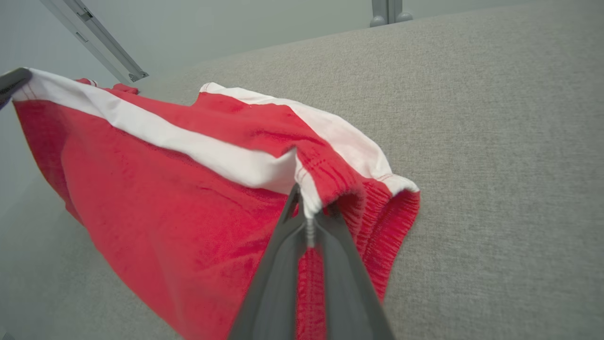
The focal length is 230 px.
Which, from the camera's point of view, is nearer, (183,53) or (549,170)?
(549,170)

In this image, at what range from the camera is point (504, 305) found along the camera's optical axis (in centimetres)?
11.3

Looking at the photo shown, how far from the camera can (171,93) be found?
381mm

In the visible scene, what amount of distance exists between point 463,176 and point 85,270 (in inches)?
13.55

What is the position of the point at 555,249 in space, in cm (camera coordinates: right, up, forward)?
(13.6, -4.3, 11.8)

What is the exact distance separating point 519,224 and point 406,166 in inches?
2.82

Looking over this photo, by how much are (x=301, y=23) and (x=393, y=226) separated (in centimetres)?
71.2

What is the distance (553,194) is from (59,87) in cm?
37.3

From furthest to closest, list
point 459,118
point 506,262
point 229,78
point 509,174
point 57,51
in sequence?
point 57,51, point 229,78, point 459,118, point 509,174, point 506,262

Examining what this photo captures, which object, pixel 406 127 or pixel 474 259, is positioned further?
pixel 406 127

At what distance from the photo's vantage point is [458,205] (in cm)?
14.5

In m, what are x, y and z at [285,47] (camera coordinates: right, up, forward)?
(-0.026, 0.196, 0.373)

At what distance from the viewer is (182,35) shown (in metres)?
0.807

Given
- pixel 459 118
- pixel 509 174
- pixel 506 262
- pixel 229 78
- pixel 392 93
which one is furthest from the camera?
pixel 229 78

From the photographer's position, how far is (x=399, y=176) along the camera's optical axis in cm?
15.4

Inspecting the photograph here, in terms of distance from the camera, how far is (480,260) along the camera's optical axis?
0.126 meters

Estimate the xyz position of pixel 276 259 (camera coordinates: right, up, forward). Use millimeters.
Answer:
(-7, -25, 65)

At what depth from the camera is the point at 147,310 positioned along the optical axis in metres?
0.177

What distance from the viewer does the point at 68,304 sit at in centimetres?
21.2

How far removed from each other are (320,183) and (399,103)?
15.6cm

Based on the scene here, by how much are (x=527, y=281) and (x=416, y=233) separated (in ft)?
0.188

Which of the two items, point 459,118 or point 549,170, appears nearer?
point 549,170

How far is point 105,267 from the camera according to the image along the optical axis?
0.213 meters
